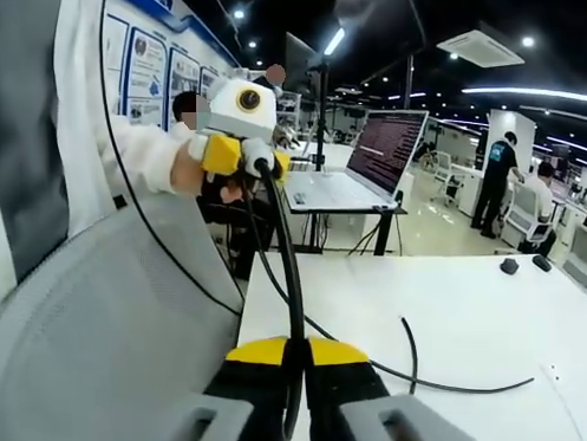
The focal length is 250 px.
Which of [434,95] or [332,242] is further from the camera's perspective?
[434,95]

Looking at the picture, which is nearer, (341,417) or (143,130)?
(341,417)

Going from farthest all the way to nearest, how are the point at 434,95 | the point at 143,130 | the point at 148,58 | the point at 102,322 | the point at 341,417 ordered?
1. the point at 434,95
2. the point at 148,58
3. the point at 143,130
4. the point at 102,322
5. the point at 341,417

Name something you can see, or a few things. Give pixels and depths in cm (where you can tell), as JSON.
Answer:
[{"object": "gland", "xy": [256, 157], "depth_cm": 14.3}, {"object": "cable", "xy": [284, 244]}]

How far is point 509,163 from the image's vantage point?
2.292 metres

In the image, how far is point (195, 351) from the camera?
0.951 ft

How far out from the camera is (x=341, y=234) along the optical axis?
7.130ft

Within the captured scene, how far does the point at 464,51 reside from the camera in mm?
2070

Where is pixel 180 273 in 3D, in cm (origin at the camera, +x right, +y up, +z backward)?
(-15.9, -7.3, -31.7)

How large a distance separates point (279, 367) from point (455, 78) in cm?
572.6

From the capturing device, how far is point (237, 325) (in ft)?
1.341

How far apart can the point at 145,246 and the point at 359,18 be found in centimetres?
79.2

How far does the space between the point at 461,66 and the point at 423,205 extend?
9.178ft

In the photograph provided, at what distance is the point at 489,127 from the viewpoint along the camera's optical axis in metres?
4.124

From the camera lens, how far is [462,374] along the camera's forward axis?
277 mm

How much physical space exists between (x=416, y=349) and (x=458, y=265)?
15.32 inches

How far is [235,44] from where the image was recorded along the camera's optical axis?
360.5 cm

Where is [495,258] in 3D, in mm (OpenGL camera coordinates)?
(698, -126, -645)
